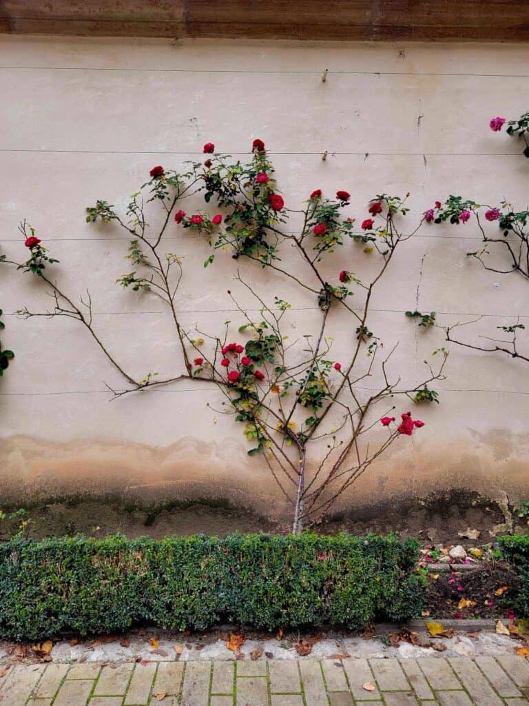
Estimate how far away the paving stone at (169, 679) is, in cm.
220.9
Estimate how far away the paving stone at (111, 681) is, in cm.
219.7
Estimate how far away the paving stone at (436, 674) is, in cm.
224.8
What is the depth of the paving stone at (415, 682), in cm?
221.3
